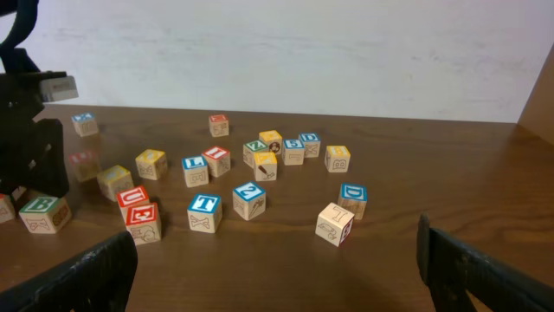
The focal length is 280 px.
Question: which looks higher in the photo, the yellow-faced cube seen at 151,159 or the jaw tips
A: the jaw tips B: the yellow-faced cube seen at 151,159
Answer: B

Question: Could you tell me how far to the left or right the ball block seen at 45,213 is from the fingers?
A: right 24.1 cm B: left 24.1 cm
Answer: B

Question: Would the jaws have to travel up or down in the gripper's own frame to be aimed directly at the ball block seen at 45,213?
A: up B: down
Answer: B

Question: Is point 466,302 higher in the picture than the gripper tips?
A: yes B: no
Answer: B

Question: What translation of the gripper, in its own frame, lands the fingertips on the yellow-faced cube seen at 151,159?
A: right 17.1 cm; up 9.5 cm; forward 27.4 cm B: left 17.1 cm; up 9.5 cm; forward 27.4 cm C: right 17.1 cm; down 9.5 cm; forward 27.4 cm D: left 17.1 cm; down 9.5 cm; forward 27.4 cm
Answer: D

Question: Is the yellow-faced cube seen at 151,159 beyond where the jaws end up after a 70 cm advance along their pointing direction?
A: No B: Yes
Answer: A

